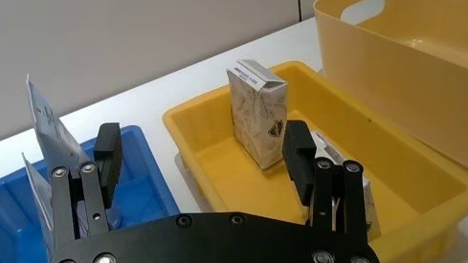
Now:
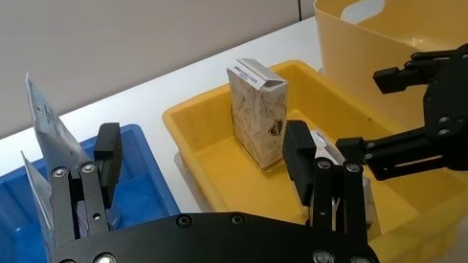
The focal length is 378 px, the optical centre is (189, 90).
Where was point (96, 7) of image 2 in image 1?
[96, 8]
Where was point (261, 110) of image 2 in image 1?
[261, 111]
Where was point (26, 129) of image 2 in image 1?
[26, 130]
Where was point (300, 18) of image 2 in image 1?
[301, 19]
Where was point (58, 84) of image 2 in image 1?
[59, 85]
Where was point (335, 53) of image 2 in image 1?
[335, 53]
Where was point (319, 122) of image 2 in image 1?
[319, 123]
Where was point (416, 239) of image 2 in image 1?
[416, 240]
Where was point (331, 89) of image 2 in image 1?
[331, 90]
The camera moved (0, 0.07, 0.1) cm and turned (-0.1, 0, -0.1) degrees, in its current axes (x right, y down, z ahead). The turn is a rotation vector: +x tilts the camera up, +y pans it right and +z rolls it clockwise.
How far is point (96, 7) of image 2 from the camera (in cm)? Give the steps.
Match in image 1: (96, 8)
Lens distortion: small
Corrected for the turn = (96, 8) rotated by (0.1, 0, 0.1) degrees = (96, 7)
Parallax in x = 96 - 96 = 0 px, too small to triangulate
Depth ≈ 53.2 cm
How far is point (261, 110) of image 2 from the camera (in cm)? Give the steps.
Match in image 1: (261, 111)
Lens distortion: small
Corrected for the turn = (261, 111) rotated by (0.1, 0, 0.1) degrees = (261, 110)
Parallax in x = 261 - 261 = 0 px, too small to triangulate
Depth ≈ 37.0 cm
